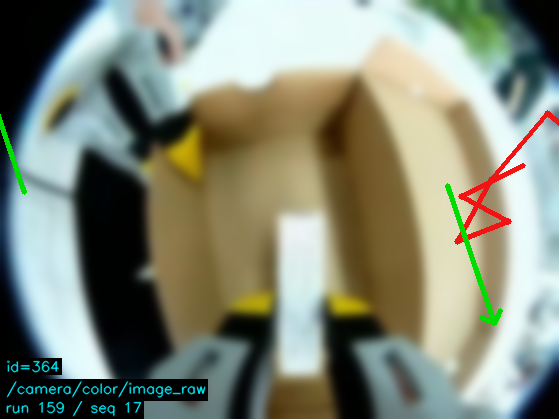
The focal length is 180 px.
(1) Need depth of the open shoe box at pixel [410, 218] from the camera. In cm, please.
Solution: 8.9
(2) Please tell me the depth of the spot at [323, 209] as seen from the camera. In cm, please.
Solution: 17.6
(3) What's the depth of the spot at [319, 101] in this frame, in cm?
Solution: 13.2
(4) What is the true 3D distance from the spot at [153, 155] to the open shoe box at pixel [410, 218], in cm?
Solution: 16.8
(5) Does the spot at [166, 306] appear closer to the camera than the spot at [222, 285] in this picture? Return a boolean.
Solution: True
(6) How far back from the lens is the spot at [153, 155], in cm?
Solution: 9.5
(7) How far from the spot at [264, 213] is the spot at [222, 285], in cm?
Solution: 8.3
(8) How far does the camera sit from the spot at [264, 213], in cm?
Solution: 17.5
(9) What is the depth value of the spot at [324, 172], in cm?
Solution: 18.1
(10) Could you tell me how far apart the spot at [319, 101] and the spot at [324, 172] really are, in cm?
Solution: 7.2
